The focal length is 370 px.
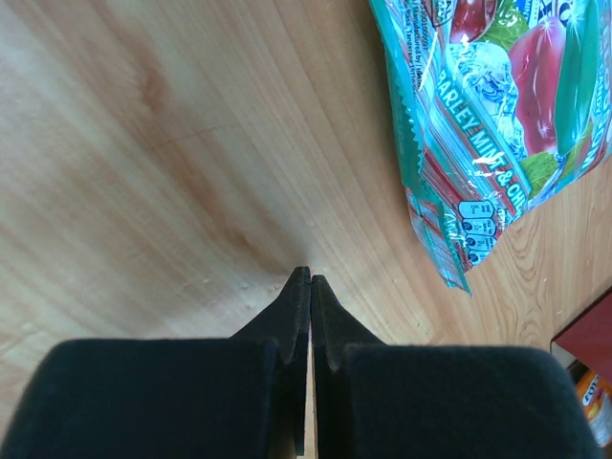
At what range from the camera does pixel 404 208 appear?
0.167 m

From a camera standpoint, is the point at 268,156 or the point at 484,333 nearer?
the point at 268,156

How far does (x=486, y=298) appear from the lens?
0.239 m

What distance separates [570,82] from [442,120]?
0.167 feet

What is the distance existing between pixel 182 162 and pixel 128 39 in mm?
34

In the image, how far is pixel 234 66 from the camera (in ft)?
0.355

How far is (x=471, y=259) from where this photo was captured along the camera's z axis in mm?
157

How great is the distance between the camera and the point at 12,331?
11.1cm

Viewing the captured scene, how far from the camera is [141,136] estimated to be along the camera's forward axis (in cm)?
10.5

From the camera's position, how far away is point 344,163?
142 mm

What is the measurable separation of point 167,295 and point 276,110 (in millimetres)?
74

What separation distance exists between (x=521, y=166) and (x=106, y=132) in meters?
0.134

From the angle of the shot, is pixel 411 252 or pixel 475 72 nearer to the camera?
pixel 475 72

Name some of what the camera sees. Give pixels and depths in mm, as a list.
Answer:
- teal candy packet (488, 115): 121 mm

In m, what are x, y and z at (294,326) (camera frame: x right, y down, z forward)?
(-0.004, 0.022, 0.089)

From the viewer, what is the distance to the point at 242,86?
0.367ft

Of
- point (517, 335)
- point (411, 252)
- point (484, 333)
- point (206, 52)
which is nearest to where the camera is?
point (206, 52)

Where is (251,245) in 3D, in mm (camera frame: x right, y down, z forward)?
(-22, 5, 138)
